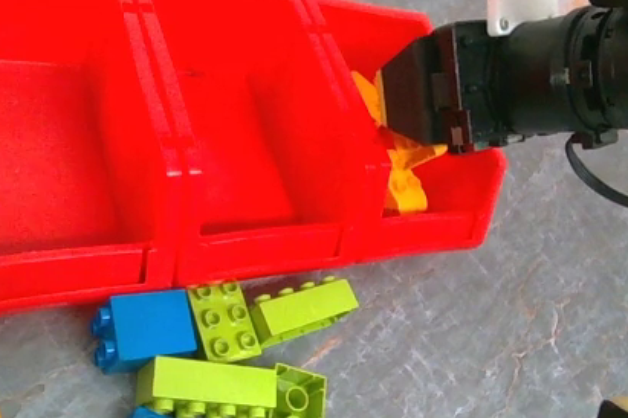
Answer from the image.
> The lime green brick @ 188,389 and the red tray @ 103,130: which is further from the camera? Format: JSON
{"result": "red tray"}
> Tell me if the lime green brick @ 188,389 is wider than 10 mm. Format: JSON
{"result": true}
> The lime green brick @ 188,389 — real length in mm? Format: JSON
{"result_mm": 69}
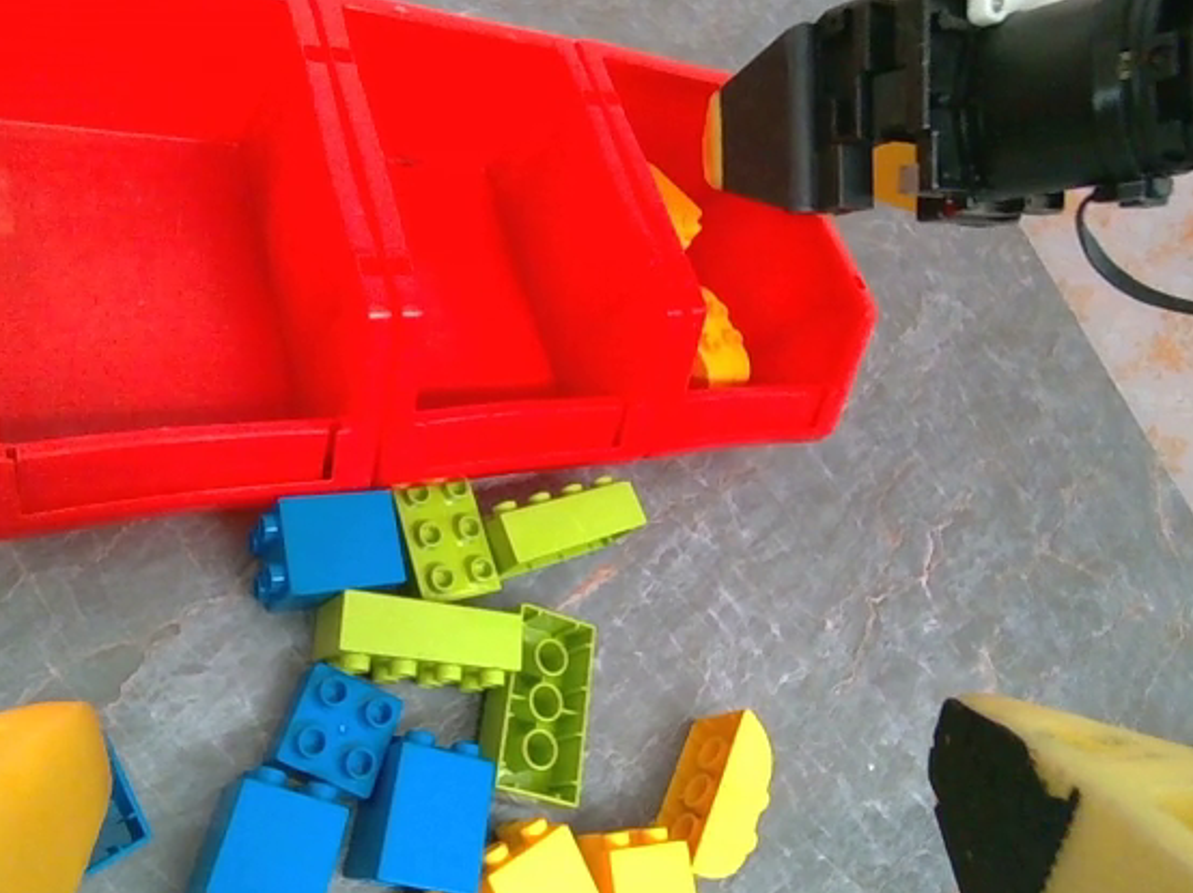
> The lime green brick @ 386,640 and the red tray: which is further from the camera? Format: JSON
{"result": "red tray"}
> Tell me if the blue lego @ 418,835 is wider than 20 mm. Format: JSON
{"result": true}
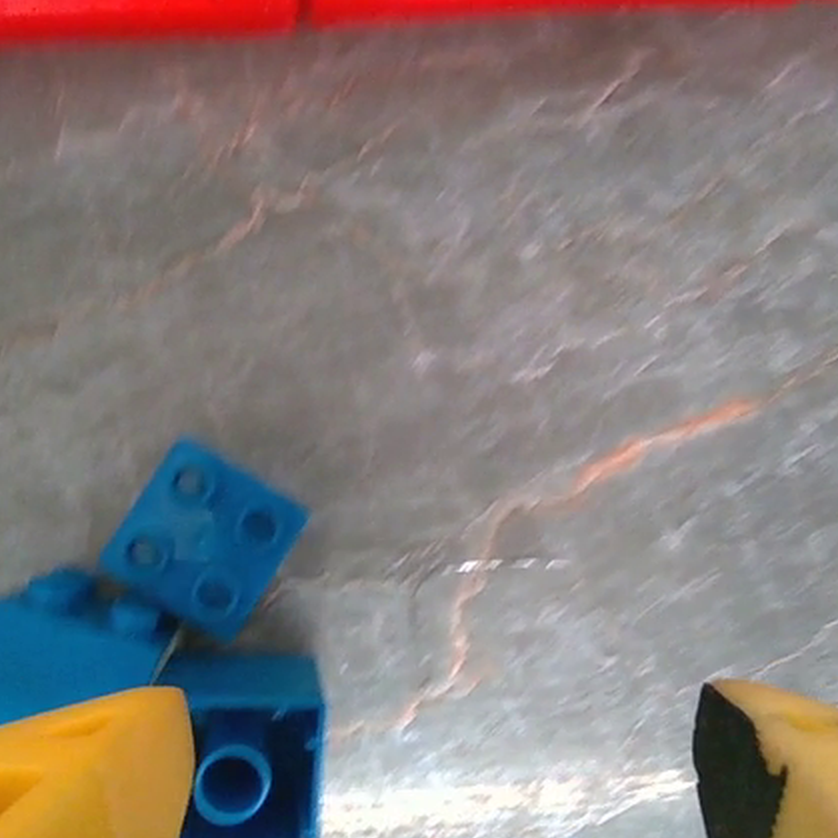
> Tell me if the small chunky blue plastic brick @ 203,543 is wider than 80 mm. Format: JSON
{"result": false}
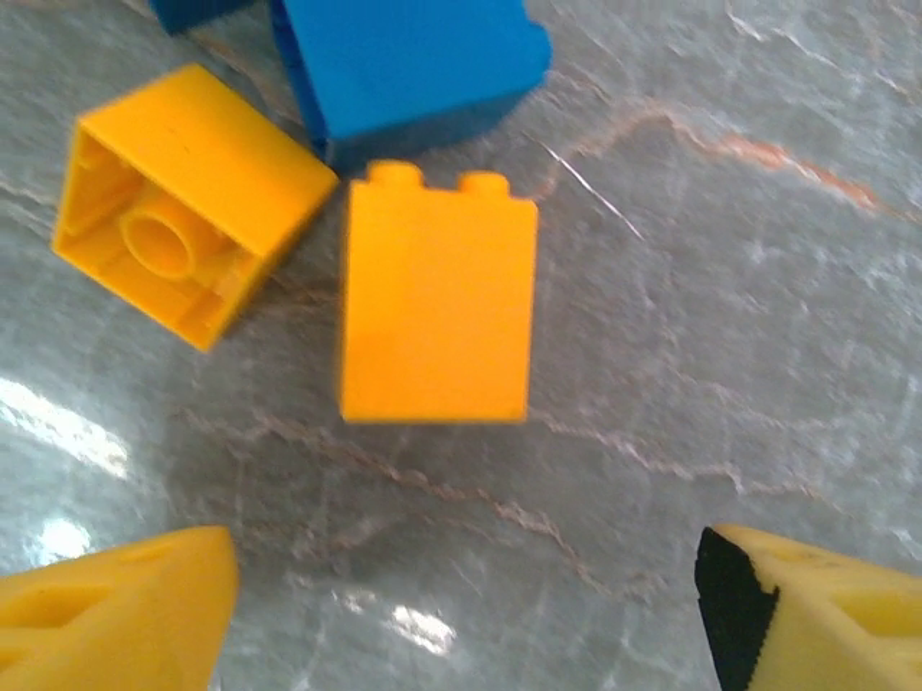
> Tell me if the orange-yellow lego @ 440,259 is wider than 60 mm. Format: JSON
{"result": false}
